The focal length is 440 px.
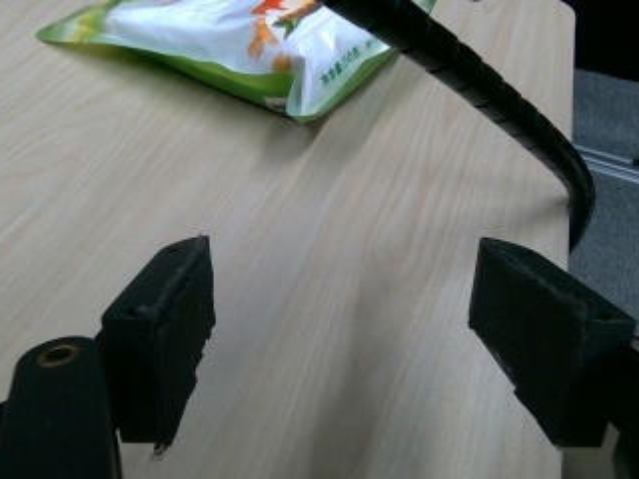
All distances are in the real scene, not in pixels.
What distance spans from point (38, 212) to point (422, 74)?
0.741ft

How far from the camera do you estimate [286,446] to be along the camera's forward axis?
0.14m

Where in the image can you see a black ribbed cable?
[482,84]

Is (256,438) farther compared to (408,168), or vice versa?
(408,168)

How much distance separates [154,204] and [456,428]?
0.501 ft

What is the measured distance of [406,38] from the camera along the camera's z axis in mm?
96

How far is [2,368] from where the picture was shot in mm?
147

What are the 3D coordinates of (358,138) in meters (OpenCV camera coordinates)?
(0.020, -0.054, 0.231)

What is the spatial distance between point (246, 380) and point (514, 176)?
0.17 meters

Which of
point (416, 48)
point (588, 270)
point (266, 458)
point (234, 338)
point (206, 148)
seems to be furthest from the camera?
point (588, 270)

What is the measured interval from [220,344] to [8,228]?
10.9 cm

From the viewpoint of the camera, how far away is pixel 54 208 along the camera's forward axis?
18.9cm

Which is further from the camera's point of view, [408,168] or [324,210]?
[408,168]

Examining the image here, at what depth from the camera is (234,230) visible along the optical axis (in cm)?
19.0

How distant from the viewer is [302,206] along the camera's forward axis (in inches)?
7.89

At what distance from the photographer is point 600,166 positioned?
1.19m

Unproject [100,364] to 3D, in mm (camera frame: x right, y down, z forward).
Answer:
(-32, 19, 63)

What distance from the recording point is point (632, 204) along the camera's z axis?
1.11 metres
